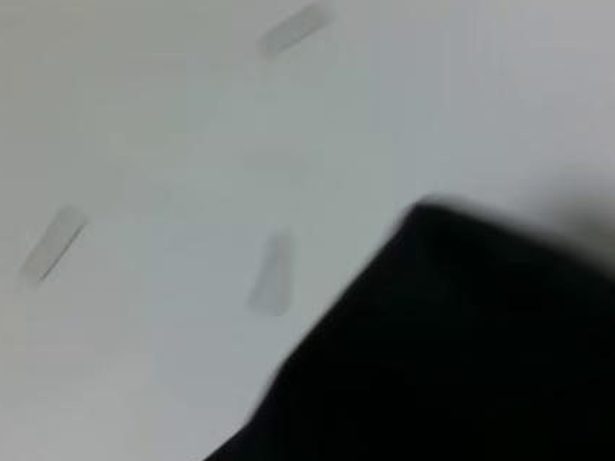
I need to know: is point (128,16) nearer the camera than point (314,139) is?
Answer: no
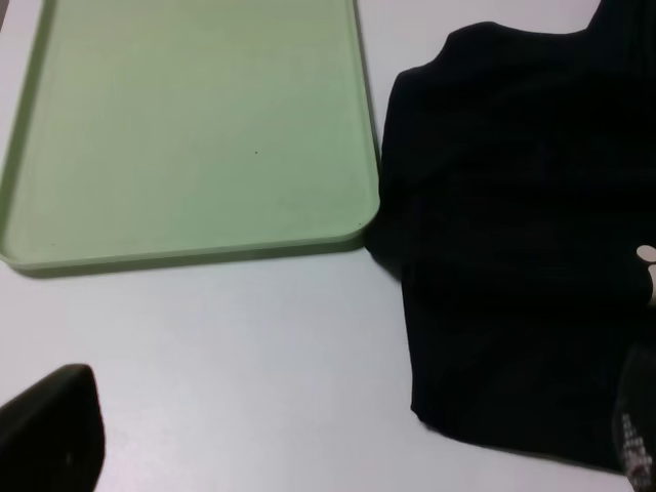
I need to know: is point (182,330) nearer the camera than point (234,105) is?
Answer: yes
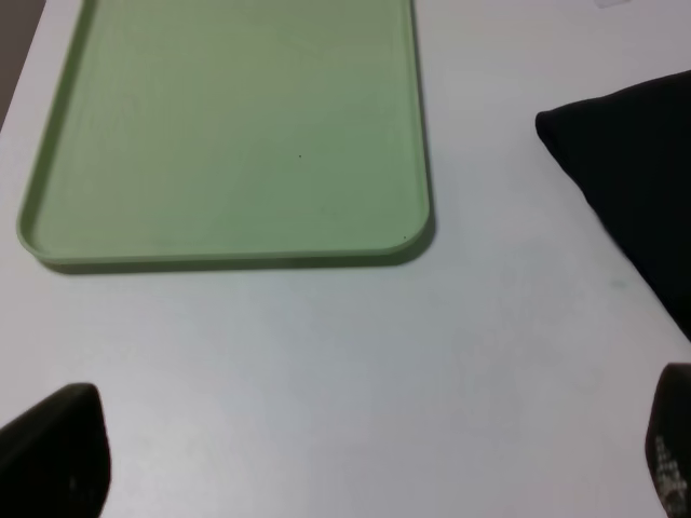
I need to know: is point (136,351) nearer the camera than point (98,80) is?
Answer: yes
